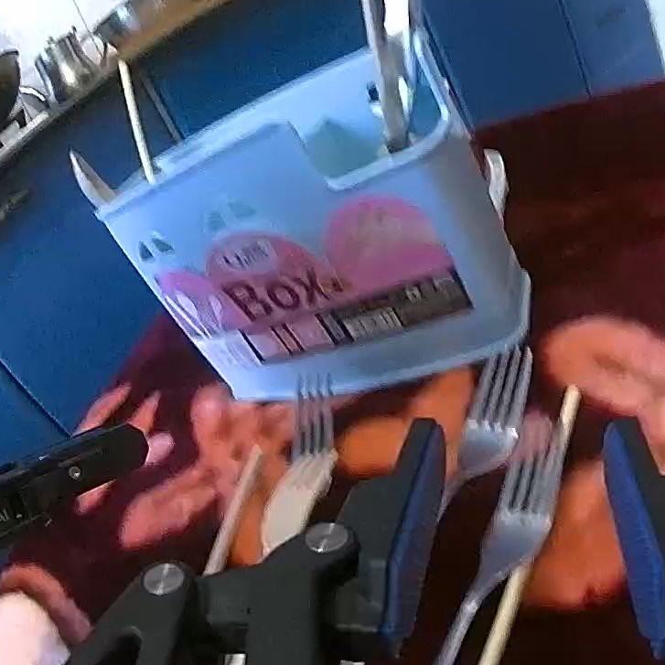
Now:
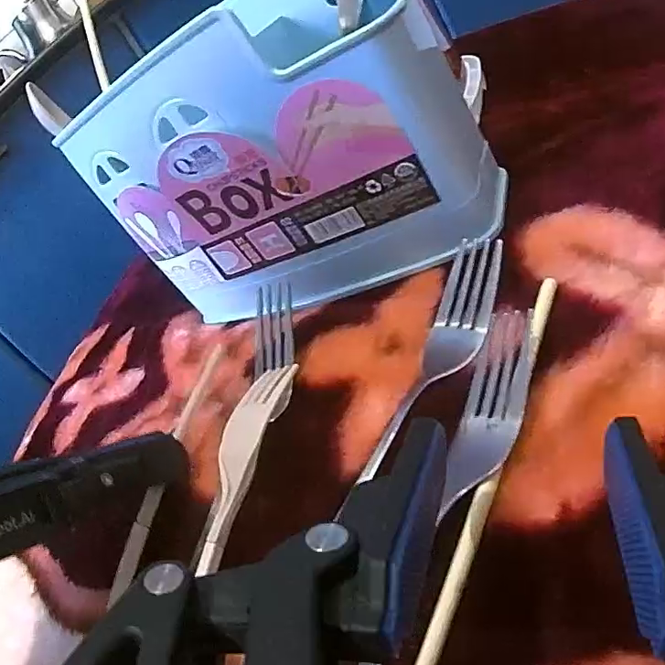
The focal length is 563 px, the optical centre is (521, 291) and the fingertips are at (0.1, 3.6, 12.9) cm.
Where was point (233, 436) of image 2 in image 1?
[275, 517]
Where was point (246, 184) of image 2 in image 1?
[292, 281]
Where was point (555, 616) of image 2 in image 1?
out of view
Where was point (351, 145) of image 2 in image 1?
[396, 256]
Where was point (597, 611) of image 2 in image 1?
out of view
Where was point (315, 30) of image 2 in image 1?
[356, 133]
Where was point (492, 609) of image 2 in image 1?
out of view
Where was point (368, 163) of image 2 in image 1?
[409, 272]
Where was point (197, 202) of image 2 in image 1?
[242, 292]
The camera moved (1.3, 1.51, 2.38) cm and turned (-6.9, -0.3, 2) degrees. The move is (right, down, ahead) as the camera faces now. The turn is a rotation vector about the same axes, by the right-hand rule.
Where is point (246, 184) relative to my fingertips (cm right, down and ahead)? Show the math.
In image 1: (292, 281)
Lens distortion: too large to triangulate
Estimated depth ≈ 21.1 cm
Right of the camera ≈ -11.4 cm
Down from the camera ≈ -4.5 cm
From the fingertips = (right, down, depth) − fingertips = (-11.4, -4.5, 21.1) − (0.1, 3.6, 12.9) = (-11.5, -8.1, 8.2) cm
Between the fingers? no
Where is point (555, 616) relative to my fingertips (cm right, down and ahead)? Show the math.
In image 1: out of view, so can't triangulate
Estimated depth ≈ 11.8 cm
Right of the camera ≈ 0.8 cm
Down from the camera ≈ 7.8 cm
From the fingertips = (right, down, depth) − fingertips = (0.8, 7.8, 11.8) − (0.1, 3.6, 12.9) = (0.7, 4.2, -1.1) cm
Between the fingers? no
